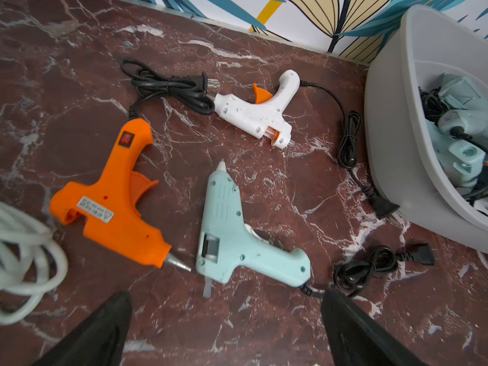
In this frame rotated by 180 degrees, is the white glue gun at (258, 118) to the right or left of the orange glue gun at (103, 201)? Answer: Left.
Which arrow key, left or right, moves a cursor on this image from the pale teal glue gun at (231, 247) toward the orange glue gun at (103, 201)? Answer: Left.
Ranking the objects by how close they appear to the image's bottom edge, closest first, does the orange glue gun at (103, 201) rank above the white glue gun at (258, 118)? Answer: Yes.
